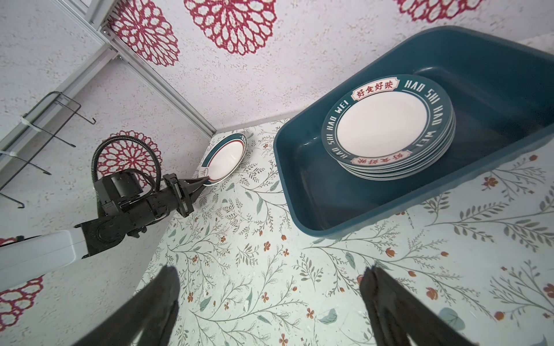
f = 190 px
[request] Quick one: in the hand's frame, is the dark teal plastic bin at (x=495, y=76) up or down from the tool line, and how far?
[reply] You'd move 0.07 m up.
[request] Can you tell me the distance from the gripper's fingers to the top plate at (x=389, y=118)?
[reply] It measures 0.33 m.
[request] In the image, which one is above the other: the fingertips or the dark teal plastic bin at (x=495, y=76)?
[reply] In the image, the dark teal plastic bin at (x=495, y=76) is above the fingertips.
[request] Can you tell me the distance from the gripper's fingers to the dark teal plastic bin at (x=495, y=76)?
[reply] It measures 0.40 m.
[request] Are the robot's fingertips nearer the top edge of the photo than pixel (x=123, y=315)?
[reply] Yes.
